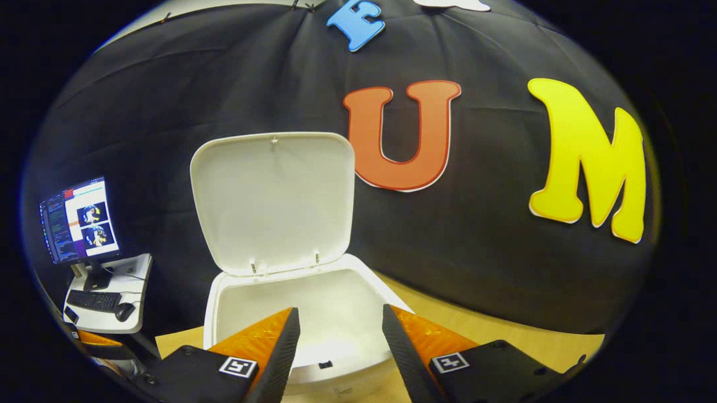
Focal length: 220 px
Estimate how far from the lens the lid seen at (275,203) is.
23.3 cm
I'd like the distance from the camera to the spot at (362,223).
58.3 cm
Estimate the camera's range to the spot at (356,95).
54.4 cm
